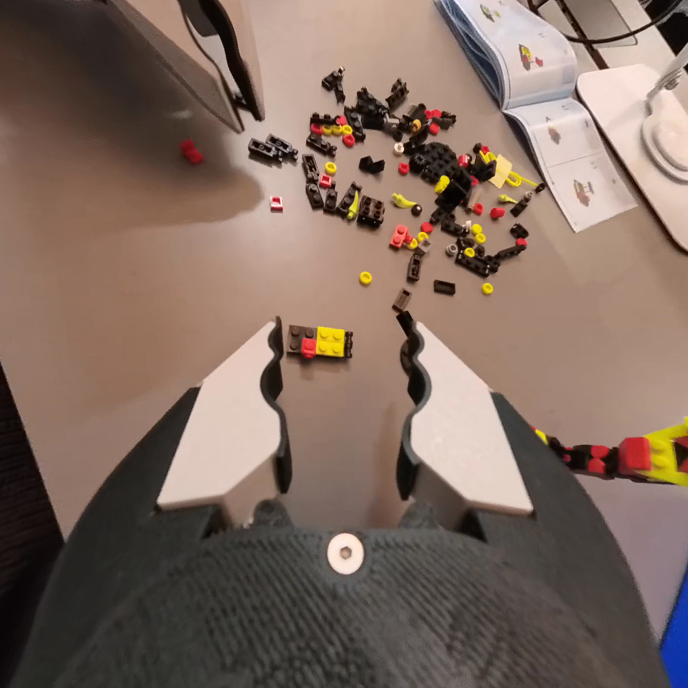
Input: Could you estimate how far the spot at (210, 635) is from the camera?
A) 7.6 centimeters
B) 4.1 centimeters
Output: B)
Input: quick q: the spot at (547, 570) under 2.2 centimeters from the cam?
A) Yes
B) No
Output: B)
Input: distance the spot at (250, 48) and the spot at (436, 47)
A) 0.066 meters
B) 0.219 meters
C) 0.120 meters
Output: B)
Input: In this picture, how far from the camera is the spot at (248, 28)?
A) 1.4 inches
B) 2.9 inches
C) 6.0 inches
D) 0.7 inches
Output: C)
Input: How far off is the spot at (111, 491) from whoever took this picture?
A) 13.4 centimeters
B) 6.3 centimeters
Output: B)
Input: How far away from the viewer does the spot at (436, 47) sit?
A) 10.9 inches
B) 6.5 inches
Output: A)
